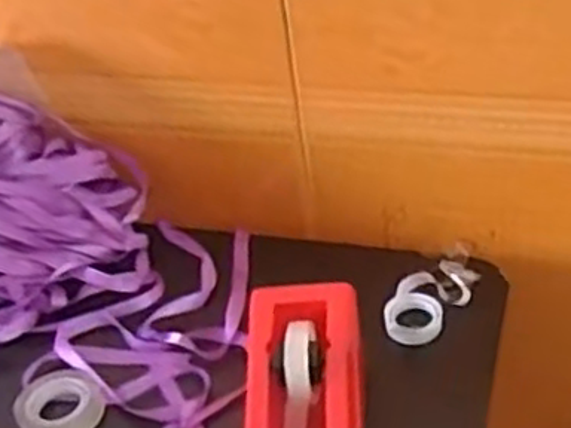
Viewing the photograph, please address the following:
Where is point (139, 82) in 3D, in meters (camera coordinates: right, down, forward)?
(-0.102, -0.093, 0.661)

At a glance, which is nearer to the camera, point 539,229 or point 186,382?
point 186,382

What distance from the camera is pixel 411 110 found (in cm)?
60.7

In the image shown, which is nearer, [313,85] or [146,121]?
[313,85]

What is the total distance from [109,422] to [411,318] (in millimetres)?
195

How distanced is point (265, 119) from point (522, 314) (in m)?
0.247

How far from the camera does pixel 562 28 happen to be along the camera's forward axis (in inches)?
21.07

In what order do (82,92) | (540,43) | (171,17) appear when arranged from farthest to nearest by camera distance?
1. (82,92)
2. (171,17)
3. (540,43)

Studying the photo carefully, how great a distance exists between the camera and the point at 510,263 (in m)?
0.658

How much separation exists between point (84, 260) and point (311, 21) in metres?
0.230

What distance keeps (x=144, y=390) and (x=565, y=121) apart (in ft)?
1.045

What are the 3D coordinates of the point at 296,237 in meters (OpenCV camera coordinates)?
(0.009, 0.018, 0.706)

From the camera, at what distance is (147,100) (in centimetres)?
67.1

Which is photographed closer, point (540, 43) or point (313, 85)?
point (540, 43)

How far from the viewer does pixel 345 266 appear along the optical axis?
2.362ft

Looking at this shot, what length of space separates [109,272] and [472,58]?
28.6cm

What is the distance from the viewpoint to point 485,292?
57.8 cm

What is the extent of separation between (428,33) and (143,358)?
0.894 feet

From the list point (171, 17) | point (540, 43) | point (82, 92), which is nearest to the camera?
point (540, 43)

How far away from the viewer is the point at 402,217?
2.152 ft

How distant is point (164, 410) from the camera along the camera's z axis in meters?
0.541

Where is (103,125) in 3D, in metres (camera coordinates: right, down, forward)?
(-0.131, -0.065, 0.688)

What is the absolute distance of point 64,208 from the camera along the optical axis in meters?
0.648
